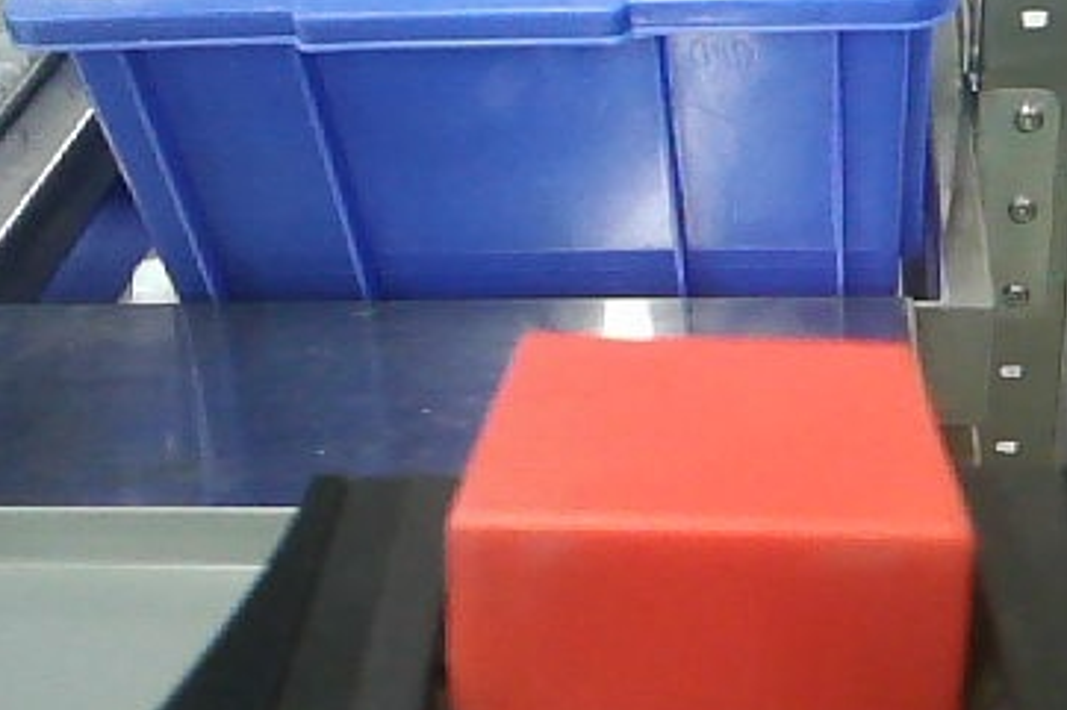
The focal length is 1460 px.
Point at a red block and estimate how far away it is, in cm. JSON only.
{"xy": [702, 578], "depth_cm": 8.6}
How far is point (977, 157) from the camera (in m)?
0.689
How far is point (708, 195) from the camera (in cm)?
56.7
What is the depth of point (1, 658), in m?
0.431
